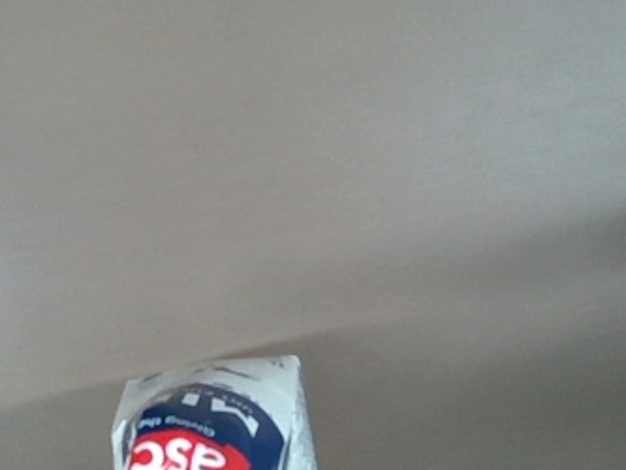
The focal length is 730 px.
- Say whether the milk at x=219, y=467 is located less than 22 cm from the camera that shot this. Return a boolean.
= True
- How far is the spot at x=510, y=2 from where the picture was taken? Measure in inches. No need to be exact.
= 16
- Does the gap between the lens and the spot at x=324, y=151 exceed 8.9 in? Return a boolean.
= True
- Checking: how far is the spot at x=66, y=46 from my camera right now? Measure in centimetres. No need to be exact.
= 36
